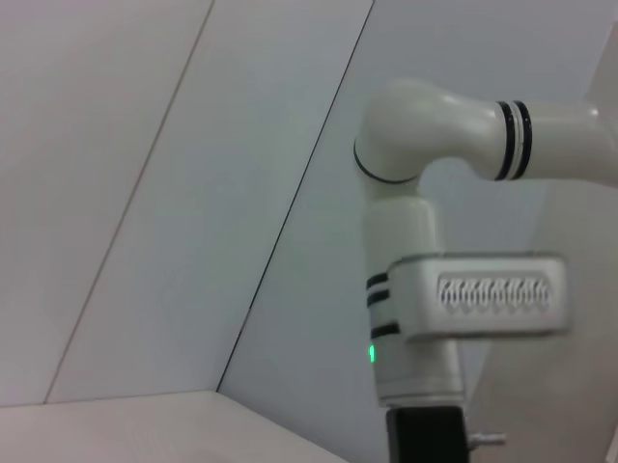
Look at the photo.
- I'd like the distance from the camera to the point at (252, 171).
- 874 mm.
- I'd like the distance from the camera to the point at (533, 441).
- 1727 mm.
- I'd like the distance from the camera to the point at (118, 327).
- 713 mm.
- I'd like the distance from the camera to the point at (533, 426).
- 1732 mm.
